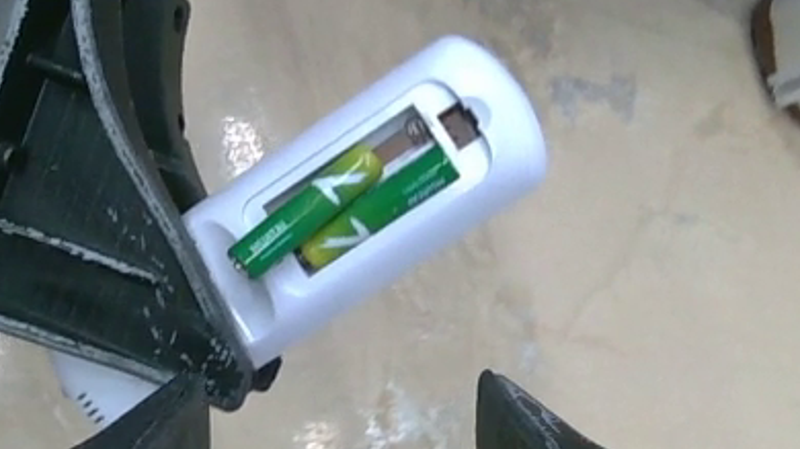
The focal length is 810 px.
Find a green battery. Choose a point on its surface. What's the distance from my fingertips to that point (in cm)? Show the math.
Where the fingertips would meet: pixel (340, 390), depth ≈ 14.9 cm
Green battery: pixel (357, 169), depth ≈ 19.7 cm
Forward = object depth - fingertip depth = 19.7 - 14.9 = 4.8 cm
Right of the fingertips ≈ 0.4 cm
Down from the fingertips ≈ -4.8 cm
Total distance = √(forward² + right² + down²) = √(4.8² + 0.4² + (-4.8)²) = 6.8 cm
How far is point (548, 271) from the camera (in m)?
0.449
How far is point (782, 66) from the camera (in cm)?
47.9
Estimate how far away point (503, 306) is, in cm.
44.1
